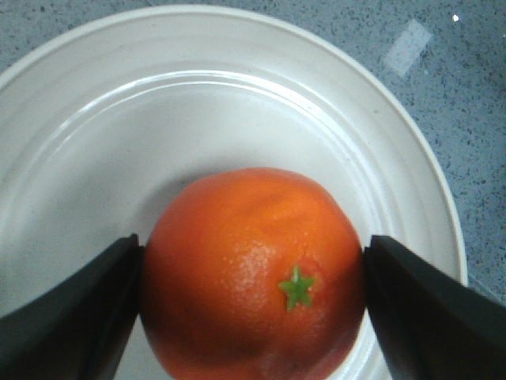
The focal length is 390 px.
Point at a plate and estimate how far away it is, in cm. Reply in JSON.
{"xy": [143, 102], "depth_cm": 16.4}
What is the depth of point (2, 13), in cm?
16.1
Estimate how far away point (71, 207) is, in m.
0.15
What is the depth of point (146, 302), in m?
0.10
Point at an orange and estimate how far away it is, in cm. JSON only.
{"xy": [251, 294], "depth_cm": 9.1}
